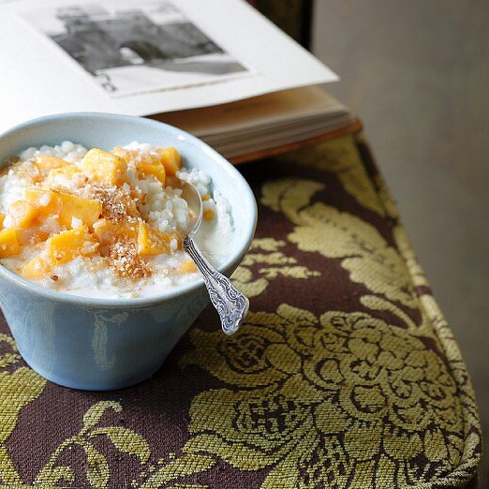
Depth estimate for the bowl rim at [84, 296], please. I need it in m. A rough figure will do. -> ~0.65 m
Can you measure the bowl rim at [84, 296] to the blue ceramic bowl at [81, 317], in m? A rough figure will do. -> ~0.01 m
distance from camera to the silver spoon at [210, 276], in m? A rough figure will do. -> ~0.66 m
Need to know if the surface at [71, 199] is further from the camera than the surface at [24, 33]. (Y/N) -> N
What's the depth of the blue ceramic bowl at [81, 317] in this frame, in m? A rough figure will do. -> ~0.65 m
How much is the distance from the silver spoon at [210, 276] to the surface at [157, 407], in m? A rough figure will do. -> ~0.08 m
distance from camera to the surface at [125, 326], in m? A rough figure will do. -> ~0.66 m
